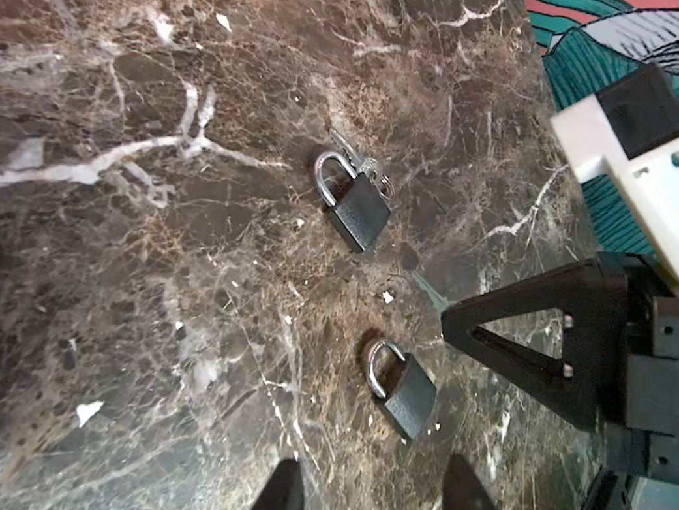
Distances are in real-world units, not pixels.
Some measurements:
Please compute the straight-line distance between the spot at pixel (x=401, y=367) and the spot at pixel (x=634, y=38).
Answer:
17.0in
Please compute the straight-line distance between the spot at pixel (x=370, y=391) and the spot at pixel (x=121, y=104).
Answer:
6.7in
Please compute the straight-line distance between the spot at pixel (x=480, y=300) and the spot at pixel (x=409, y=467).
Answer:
3.8in
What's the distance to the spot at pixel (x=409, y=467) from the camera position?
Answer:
9.6in
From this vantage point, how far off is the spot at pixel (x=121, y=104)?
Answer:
6.9in
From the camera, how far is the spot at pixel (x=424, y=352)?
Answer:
10.4in
